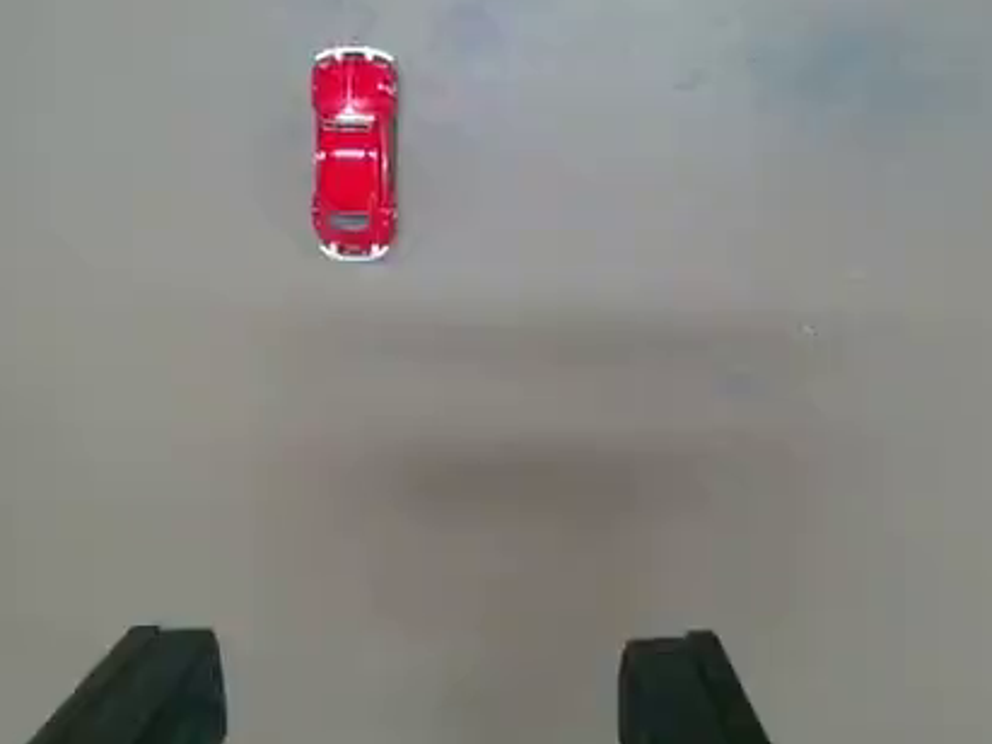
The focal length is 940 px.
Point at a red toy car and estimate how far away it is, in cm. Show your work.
Location: (353, 85)
Edges: (354, 47), (354, 259)
Size in the image = 259 − 47 = 212 px
Physical size ≈ 11.6 cm
Depth = focal length × physical size / size in the image = 940 × 11.6 / 212 = 51.4 cm
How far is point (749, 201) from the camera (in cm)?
52.4
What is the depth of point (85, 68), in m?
0.52
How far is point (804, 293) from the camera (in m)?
0.53
